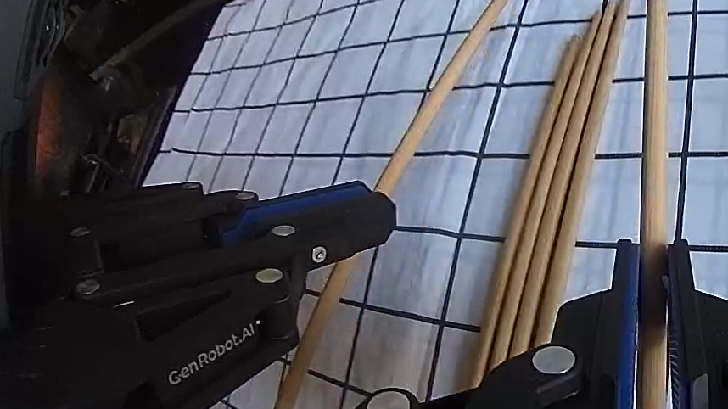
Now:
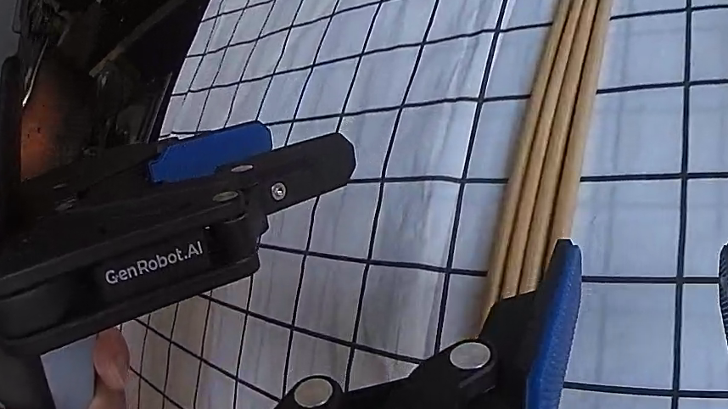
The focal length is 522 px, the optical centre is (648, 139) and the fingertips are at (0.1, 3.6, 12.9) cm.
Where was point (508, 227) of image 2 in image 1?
[503, 285]
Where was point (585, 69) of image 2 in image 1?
[585, 130]
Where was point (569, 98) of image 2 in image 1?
[569, 158]
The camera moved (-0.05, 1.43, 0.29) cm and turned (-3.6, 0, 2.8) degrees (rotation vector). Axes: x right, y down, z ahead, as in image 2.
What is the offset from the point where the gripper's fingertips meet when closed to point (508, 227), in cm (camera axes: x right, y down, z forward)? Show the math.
Same point in image 1: (503, 285)
Lens distortion: too large to triangulate
Depth ≈ 19.2 cm
Right of the camera ≈ -5.3 cm
Down from the camera ≈ 3.4 cm
Offset = (right, down, depth) − fingertips = (-5.3, 3.4, 19.2) − (0.1, 3.6, 12.9) = (-5.4, -0.2, 6.3) cm
Would the fingertips close on that exact spot? no
